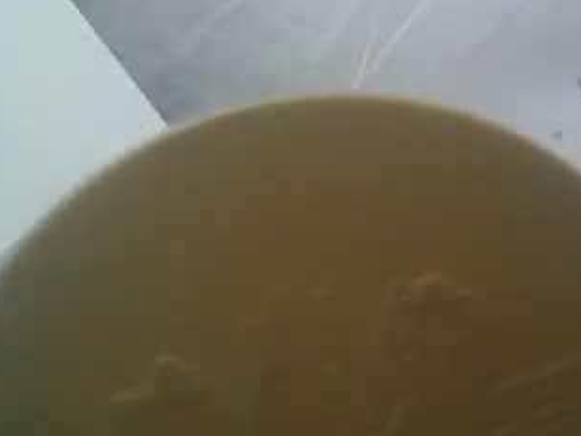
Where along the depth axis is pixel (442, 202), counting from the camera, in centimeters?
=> It's about 8.0 cm away.
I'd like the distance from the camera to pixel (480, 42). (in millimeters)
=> Approximately 655 mm.
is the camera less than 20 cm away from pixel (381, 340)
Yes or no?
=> yes
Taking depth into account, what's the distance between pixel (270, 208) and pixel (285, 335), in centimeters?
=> About 1.1 cm apart.
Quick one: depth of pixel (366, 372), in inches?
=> About 3.0 in from the camera.
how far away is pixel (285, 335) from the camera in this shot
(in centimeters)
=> About 7.6 cm from the camera.
